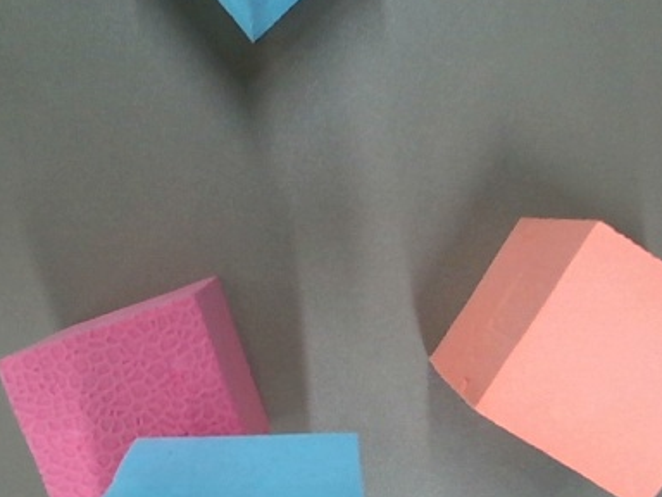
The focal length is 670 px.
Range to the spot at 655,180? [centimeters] about 25.0 cm
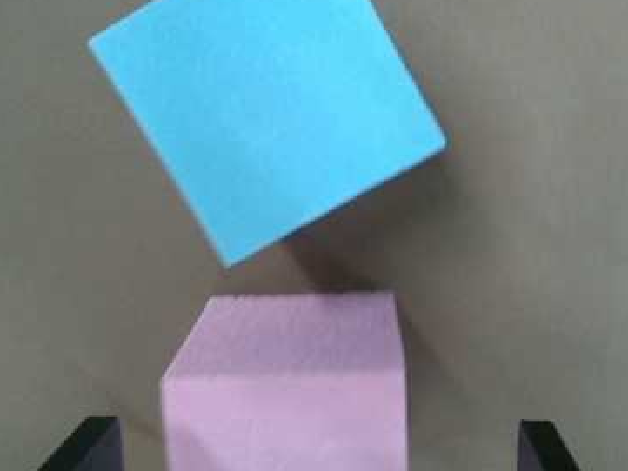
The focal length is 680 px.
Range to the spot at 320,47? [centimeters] about 14.5 cm
